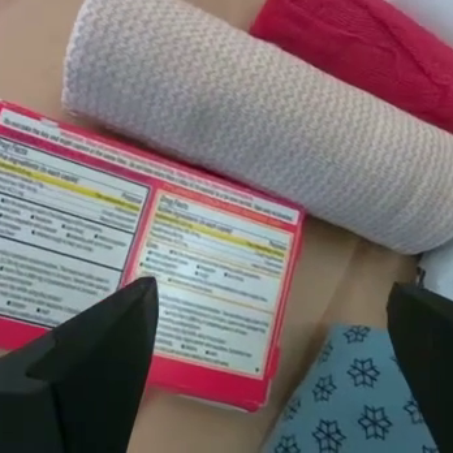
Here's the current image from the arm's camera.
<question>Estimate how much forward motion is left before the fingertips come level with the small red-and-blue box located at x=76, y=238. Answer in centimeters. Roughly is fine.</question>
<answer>3</answer>
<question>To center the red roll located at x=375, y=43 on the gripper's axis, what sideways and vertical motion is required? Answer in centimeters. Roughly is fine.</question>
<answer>5 to the right; 7 up</answer>
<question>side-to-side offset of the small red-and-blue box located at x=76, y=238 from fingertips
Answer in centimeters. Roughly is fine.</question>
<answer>6 to the left</answer>
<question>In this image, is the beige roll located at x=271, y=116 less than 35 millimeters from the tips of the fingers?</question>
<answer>no</answer>
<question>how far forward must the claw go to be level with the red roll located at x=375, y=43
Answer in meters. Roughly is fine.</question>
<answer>0.10</answer>
